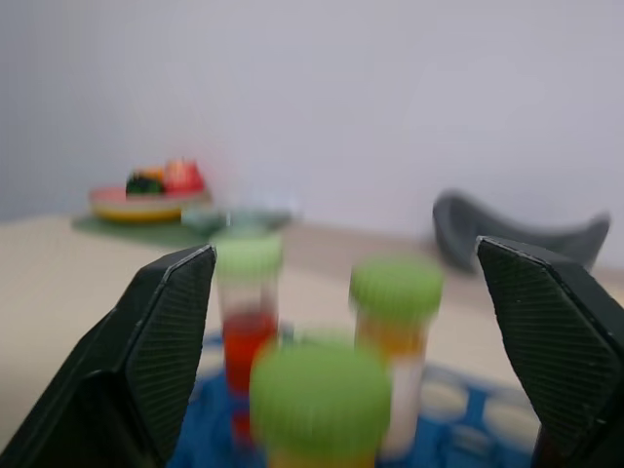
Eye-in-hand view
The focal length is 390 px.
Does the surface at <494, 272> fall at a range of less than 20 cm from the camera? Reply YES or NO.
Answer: YES.
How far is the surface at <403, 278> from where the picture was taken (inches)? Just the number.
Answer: 5.4
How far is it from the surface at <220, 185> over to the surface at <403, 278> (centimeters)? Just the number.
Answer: 66.1
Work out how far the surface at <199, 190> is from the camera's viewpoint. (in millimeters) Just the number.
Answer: 736
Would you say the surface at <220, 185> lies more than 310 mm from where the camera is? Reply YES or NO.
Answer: YES.
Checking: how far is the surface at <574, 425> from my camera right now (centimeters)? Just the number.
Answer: 6.5
